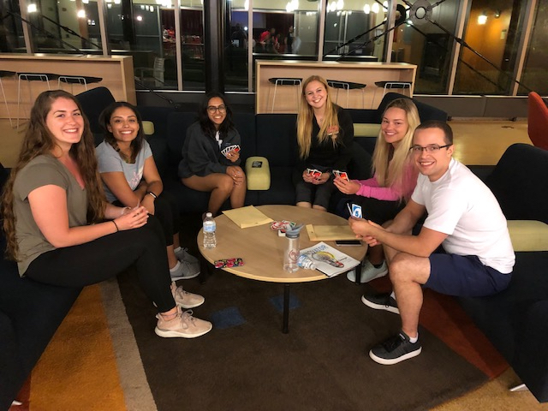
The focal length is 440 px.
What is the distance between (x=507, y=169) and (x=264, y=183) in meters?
1.69

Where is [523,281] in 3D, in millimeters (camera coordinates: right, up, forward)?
(1227, -373, 2152)

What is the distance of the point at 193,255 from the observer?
3.15 meters

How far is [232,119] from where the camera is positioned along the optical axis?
352 cm

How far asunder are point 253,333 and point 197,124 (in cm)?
171

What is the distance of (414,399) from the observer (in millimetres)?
1948

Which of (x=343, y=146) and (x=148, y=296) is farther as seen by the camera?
(x=343, y=146)

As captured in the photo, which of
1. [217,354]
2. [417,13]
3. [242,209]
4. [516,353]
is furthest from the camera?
[417,13]

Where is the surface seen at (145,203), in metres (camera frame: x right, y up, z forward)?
(-0.79, 0.01, 2.68)

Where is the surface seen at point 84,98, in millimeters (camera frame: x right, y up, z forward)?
(-1724, 977, 3980)

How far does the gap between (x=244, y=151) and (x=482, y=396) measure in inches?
103

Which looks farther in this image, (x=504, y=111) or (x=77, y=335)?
(x=504, y=111)

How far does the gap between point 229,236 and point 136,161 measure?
0.81 metres

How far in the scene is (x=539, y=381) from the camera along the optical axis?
1724mm

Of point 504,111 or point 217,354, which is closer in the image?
point 217,354

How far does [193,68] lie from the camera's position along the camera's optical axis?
8.37 metres

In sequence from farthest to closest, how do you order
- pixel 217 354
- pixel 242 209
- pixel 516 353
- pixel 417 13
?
pixel 417 13 > pixel 242 209 > pixel 217 354 > pixel 516 353

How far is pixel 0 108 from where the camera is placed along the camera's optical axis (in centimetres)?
700

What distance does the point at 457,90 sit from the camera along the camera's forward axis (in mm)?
8547

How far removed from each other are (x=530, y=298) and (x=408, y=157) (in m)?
1.01

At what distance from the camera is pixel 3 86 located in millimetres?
6809

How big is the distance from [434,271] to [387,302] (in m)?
0.60

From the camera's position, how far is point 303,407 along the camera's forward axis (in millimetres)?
1900
